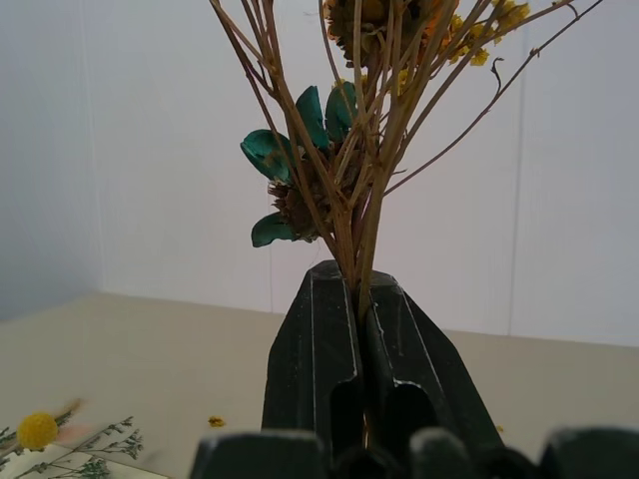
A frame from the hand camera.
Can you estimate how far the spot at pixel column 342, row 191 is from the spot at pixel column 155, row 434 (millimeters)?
about 391 mm
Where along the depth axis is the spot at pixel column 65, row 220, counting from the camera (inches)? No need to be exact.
about 33 in
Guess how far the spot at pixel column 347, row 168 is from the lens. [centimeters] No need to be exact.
about 8 cm
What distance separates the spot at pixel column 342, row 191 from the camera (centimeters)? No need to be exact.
about 8 cm
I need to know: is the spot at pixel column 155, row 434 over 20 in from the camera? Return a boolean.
false
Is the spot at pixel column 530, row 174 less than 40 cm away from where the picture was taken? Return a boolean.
false
